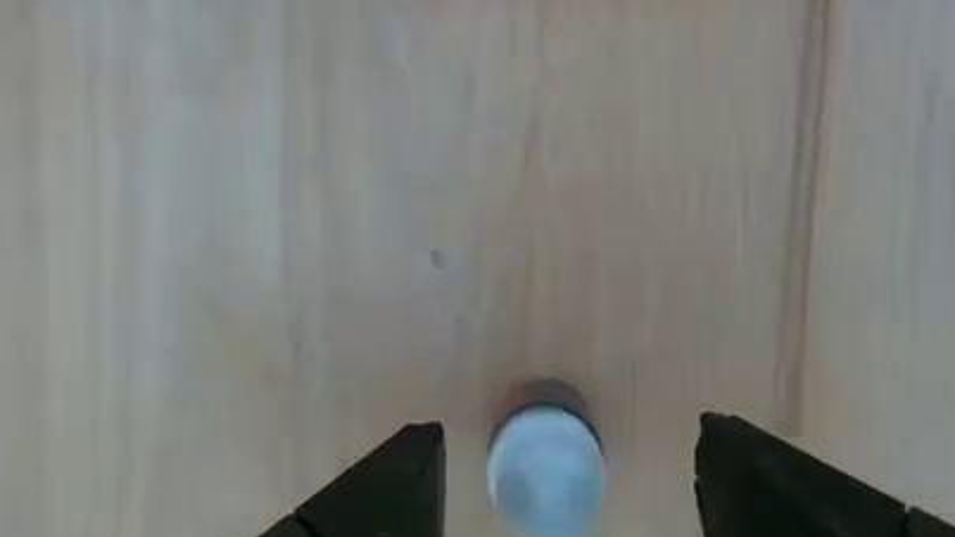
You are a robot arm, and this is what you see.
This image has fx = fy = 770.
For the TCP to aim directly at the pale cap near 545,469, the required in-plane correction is 2 mm left and 9 mm down.
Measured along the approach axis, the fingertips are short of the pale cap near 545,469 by 6 mm.
